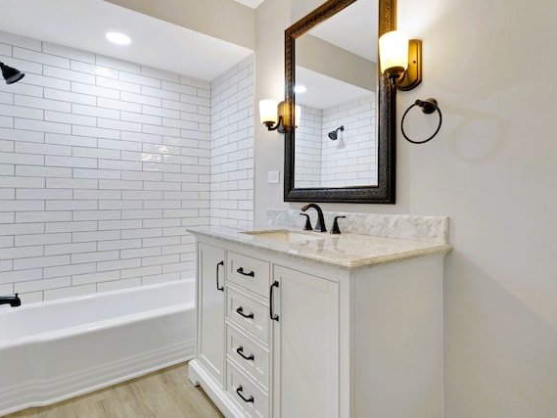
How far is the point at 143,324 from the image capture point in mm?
2085

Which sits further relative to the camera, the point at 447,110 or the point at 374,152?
the point at 374,152

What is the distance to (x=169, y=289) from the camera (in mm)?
2897

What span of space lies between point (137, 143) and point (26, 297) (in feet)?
4.75

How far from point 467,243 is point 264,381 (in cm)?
103

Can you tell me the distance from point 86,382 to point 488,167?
2.43 m

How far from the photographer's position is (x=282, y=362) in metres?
1.25

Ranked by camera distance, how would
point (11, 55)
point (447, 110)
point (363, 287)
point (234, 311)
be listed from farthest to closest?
point (11, 55) > point (234, 311) > point (447, 110) > point (363, 287)

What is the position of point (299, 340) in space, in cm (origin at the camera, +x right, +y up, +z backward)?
(8, -49, -117)

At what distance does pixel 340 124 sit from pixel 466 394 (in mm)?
1425

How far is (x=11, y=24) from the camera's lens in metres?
2.22

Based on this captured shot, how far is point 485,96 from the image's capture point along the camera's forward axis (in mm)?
1195

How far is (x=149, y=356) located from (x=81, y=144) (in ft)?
5.70

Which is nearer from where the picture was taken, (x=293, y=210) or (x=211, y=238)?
(x=211, y=238)

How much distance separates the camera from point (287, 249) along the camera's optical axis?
1203 mm

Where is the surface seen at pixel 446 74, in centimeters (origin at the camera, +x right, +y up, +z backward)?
(72, 57, -131)

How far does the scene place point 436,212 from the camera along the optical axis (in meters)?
1.35

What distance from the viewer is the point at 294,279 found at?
3.87ft

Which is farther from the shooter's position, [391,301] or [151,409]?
[151,409]

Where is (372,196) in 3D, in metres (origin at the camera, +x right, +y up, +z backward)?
(0.49, 0.07, -1.60)

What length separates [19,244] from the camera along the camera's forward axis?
7.84ft

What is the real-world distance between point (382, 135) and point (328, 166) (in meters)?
0.42

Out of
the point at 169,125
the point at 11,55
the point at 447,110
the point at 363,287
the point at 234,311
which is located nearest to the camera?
the point at 363,287
